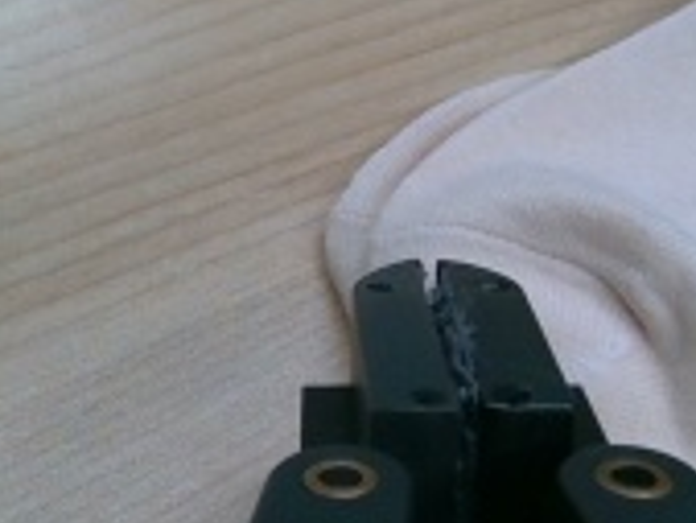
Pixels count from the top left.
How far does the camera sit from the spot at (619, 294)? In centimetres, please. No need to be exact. roughly 12 cm
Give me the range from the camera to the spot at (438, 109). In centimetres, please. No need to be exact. roughly 16 cm
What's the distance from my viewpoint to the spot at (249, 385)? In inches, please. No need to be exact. roughly 5 in
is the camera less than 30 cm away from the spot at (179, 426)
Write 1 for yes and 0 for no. 1
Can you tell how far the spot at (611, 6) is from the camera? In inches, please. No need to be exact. roughly 7 in
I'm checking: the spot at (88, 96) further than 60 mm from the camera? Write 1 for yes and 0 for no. 1
